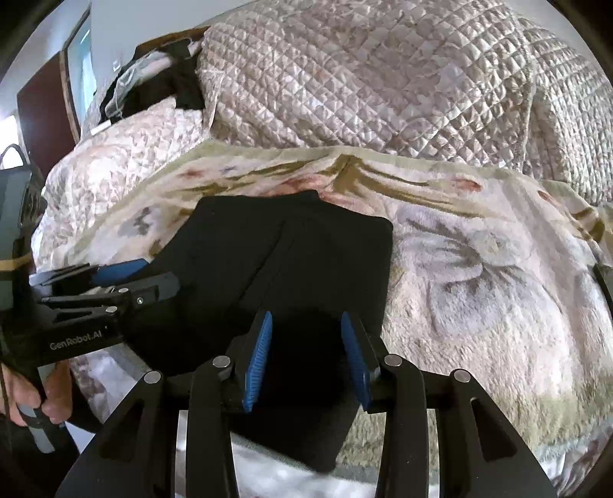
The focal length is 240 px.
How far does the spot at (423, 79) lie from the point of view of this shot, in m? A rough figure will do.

That's 0.32 metres.

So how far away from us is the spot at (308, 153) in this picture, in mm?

452 millimetres or so.

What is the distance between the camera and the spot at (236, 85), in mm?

About 468 millimetres from the camera.

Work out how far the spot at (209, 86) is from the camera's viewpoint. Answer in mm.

467 millimetres from the camera.

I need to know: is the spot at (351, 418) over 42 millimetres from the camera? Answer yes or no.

Yes

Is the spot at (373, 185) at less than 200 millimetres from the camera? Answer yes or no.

No

